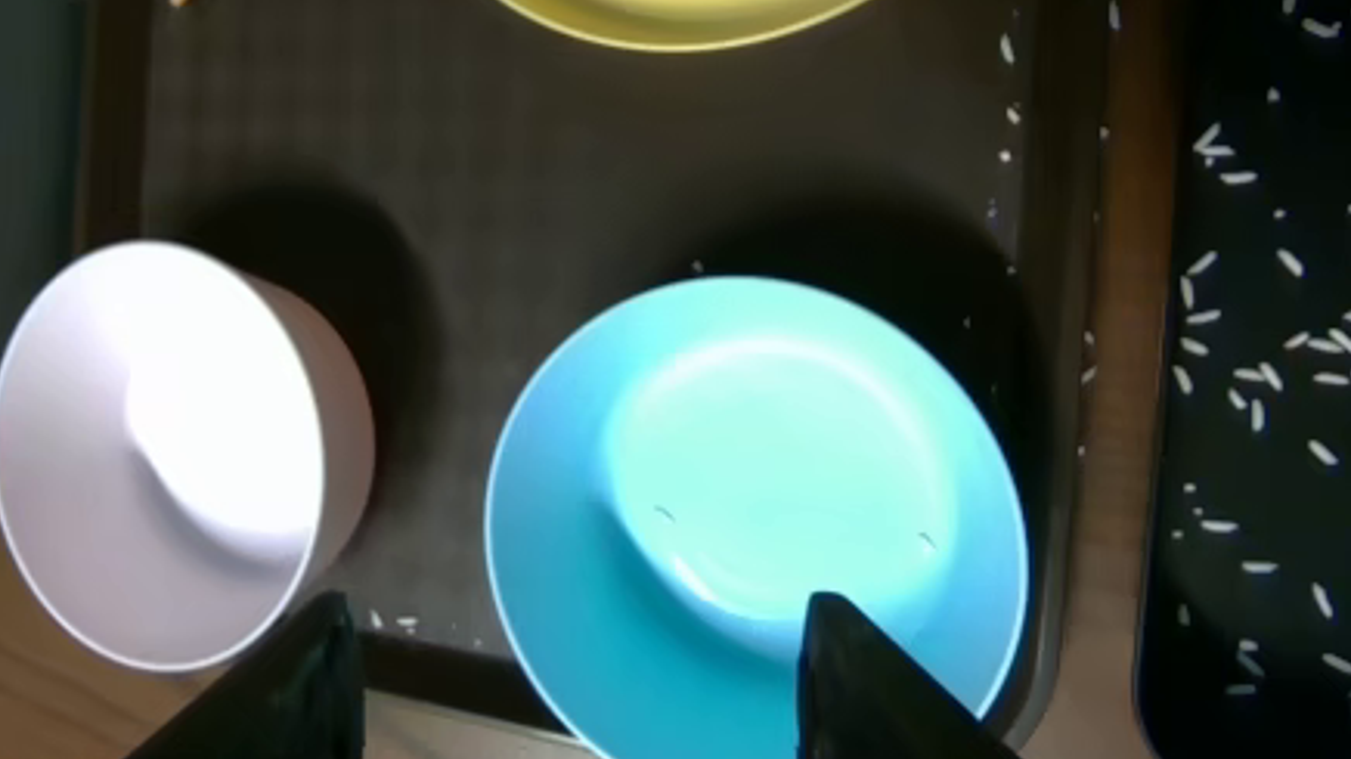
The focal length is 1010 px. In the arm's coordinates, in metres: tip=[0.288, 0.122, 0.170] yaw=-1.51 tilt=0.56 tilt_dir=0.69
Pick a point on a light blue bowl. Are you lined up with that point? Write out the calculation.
Light blue bowl: at (751, 460)
Where the gripper would land: (808, 461)
Offset right in the image ≈ -0.015 m
Offset up in the image ≈ 0.000 m
Image right, in the arm's axes = (cos(yaw), sin(yaw)) = (cos(-1.51), sin(-1.51)) = (0.061, -0.998)
Image up, in the arm's axes = (-sin(yaw), cos(yaw)) = (0.998, 0.061)
Move = offset right × image right + offset up × image up = -0.015 × (0.061, -0.998) + 0.000 × (0.998, 0.061) = (-0.001, 0.015) m
Goal = tip + move = (0.288, 0.122) + (-0.001, 0.015) = (0.287, 0.137) m
Distance to move = √((-0.001)² + 0.015²) = 0.015 m
Lined up (within 0.02 m)? 0.015 < 0.02, so yes
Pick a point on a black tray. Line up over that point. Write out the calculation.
Black tray: at (463, 171)
Where the gripper would land: (808, 461)
Offset right in the image ≈ -0.099 m
Offset up in the image ≈ 0.080 m
Image right, in the arm's axes = (cos(yaw), sin(yaw)) = (cos(-1.51), sin(-1.51)) = (0.061, -0.998)
Image up, in the arm's axes = (-sin(yaw), cos(yaw)) = (0.998, 0.061)
Move = offset right × image right + offset up × image up = -0.099 × (0.061, -0.998) + 0.080 × (0.998, 0.061) = (0.074, 0.104) m
Goal = tip + move = (0.288, 0.122) + (0.074, 0.104) = (0.362, 0.226) m
Distance to move = √(0.074² + 0.104²) = 0.128 m
Lined up to begin with (within 0.02 m)? 0.128 ≥ 0.02, so no
